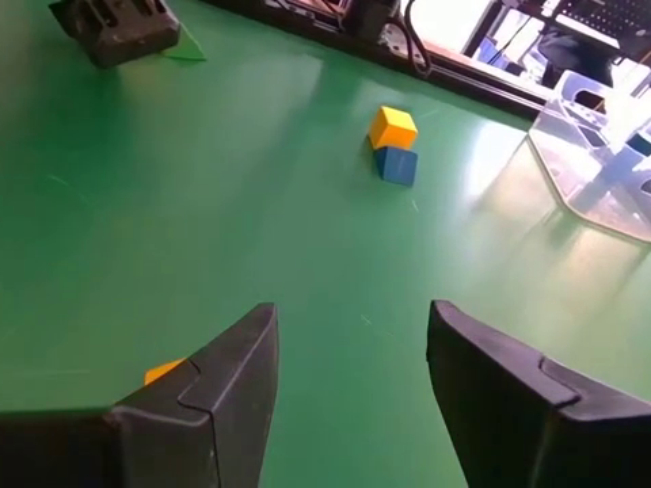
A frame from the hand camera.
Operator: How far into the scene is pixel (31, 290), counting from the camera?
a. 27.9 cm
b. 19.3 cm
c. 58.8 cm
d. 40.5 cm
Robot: b. 19.3 cm
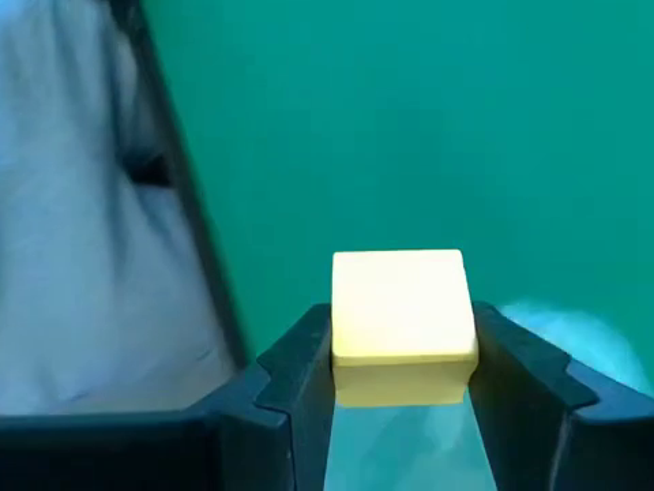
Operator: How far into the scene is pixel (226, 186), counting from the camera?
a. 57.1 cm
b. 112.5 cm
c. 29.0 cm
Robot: c. 29.0 cm
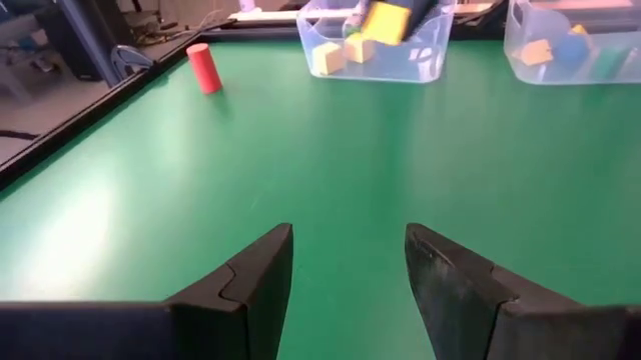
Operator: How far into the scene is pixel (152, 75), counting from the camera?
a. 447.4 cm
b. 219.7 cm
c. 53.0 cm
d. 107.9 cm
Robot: c. 53.0 cm
